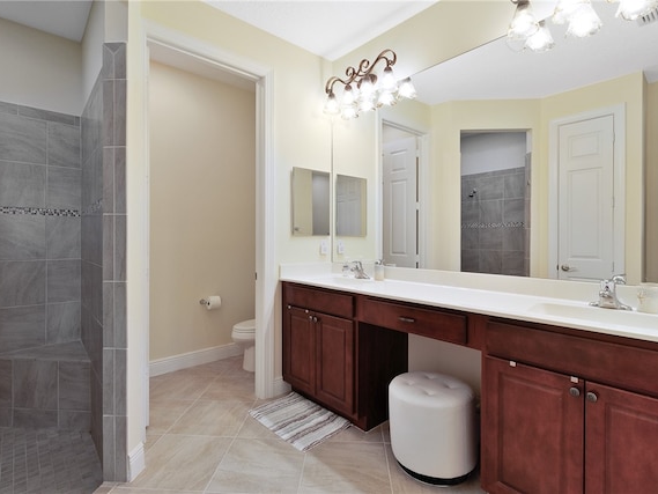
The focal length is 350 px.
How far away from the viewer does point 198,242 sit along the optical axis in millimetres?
3065

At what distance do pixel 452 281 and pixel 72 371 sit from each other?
2.36m

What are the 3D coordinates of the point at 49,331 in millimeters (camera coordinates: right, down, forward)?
(-1971, 594, 2440)

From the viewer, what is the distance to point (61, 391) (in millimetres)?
2114

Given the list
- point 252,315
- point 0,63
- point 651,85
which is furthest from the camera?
point 252,315

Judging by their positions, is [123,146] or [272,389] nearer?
[123,146]

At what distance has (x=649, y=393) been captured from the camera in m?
1.08

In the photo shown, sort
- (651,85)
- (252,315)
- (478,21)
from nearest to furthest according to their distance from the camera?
(651,85), (478,21), (252,315)

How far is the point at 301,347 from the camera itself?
232 centimetres

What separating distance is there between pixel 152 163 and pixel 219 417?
6.47 ft

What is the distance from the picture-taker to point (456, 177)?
6.78 feet

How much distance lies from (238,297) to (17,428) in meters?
1.72

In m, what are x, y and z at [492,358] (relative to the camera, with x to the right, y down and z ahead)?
(0.65, 0.44, 1.41)

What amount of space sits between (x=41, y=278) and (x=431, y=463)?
8.95 feet

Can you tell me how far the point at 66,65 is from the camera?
8.38ft

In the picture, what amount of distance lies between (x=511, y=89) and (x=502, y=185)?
0.49 metres

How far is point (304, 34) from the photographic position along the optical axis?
242cm

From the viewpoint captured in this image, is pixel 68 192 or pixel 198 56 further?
pixel 68 192

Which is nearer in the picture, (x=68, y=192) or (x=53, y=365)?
(x=53, y=365)

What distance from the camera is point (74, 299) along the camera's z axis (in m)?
2.56

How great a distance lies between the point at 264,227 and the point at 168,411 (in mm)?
1331

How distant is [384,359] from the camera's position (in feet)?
6.97

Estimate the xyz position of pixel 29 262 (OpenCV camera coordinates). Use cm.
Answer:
(-207, 10, 239)
